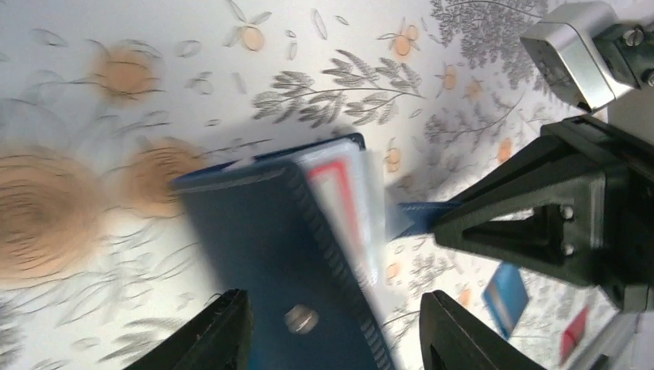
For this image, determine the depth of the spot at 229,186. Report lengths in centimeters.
10.8cm.

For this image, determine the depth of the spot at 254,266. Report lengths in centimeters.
11.7cm.

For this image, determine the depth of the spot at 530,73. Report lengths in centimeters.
27.8cm.

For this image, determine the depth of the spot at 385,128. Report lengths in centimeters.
18.9cm.

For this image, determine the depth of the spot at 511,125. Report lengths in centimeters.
27.0cm.

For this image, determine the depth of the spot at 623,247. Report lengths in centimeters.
15.1cm.

